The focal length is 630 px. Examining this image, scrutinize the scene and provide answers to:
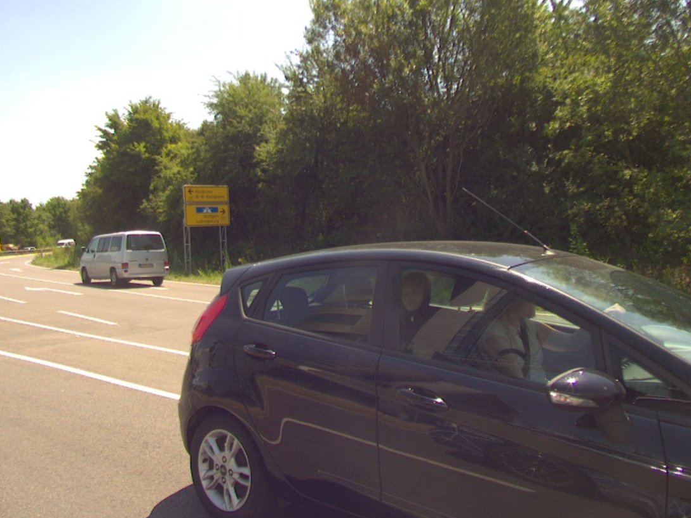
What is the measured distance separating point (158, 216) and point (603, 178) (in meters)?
24.8

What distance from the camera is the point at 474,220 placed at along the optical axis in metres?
23.6

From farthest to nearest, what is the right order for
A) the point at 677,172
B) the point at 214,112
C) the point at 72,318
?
1. the point at 214,112
2. the point at 677,172
3. the point at 72,318

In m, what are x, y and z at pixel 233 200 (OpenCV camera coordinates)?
(-6.12, -3.08, 34.02)

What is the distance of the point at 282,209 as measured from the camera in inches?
1200

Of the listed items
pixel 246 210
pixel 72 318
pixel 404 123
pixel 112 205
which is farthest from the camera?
pixel 112 205

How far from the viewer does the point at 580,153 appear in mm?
19260

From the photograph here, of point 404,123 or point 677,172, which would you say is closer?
point 677,172

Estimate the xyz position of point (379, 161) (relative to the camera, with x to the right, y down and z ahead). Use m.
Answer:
(1.26, -3.61, 24.11)

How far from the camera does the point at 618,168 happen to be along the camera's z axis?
58.4 ft

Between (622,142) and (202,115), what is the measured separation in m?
22.0

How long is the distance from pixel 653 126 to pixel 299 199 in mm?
14428

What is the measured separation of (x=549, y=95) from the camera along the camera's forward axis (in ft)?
71.4

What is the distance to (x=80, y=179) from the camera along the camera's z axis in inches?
2517

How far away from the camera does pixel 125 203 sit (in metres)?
48.4

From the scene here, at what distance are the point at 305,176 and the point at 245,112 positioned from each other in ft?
17.7

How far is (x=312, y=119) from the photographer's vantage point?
24795mm

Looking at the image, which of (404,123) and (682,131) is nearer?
(682,131)

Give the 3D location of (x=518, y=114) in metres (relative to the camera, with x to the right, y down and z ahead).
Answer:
(6.30, -5.17, 23.66)

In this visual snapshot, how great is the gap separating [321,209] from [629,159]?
513 inches

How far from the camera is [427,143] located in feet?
73.8

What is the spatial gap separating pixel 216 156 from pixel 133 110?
41.2 ft

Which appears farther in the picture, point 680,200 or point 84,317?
point 680,200
